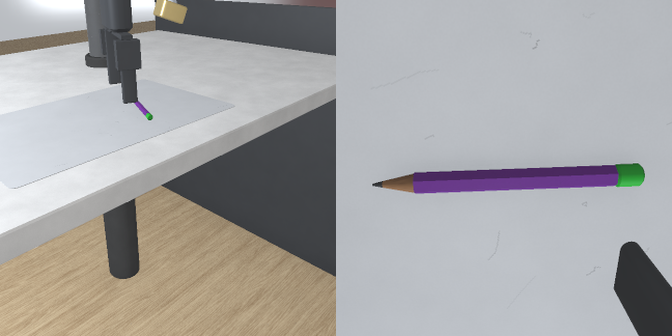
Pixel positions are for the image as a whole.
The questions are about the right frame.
Depth reading at the pencil at pixel (518, 179)?
=> The pencil at pixel (518, 179) sits about 12.4 cm away.
Depth reading at the spot at (567, 226)?
=> The spot at (567, 226) sits about 14.2 cm away.
Depth reading at the spot at (391, 27)?
=> The spot at (391, 27) sits about 11.0 cm away.
Depth reading at the spot at (371, 23)?
=> The spot at (371, 23) sits about 10.9 cm away.
Depth reading at the spot at (535, 311)?
=> The spot at (535, 311) sits about 15.5 cm away.
Depth reading at the spot at (585, 149)?
=> The spot at (585, 149) sits about 13.1 cm away.
